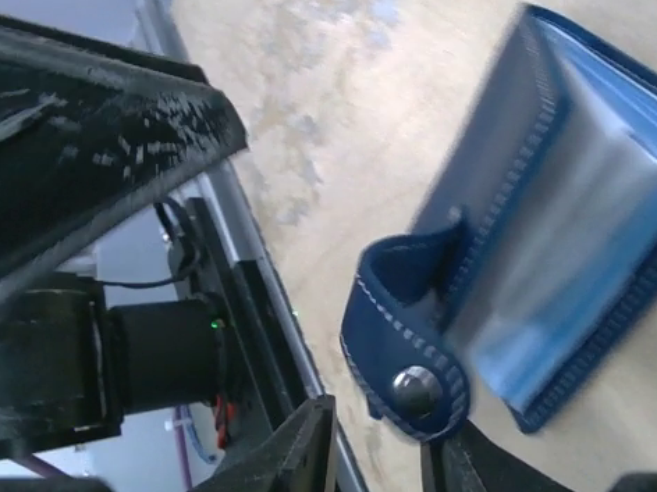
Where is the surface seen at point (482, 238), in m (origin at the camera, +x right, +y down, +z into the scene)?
(0.040, -0.002, 0.155)

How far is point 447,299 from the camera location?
16.0cm

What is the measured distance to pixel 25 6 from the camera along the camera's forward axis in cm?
48.3

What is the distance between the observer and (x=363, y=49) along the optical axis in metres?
0.259

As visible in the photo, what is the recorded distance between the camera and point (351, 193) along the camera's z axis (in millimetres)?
270

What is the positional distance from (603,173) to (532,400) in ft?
0.234

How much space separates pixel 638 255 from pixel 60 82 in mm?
133

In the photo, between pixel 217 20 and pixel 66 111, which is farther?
pixel 217 20

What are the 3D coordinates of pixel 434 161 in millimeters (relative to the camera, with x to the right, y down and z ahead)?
(40, -31, 222)

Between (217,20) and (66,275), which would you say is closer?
(66,275)

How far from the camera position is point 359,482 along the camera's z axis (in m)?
0.274

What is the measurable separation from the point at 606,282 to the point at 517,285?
0.088ft

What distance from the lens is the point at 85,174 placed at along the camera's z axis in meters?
0.115

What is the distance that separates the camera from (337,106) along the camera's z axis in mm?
278

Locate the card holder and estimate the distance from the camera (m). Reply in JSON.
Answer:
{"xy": [579, 223], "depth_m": 0.157}

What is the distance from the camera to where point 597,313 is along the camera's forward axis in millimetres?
155

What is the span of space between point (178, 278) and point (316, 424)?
327 mm

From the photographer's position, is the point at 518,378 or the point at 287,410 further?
the point at 287,410
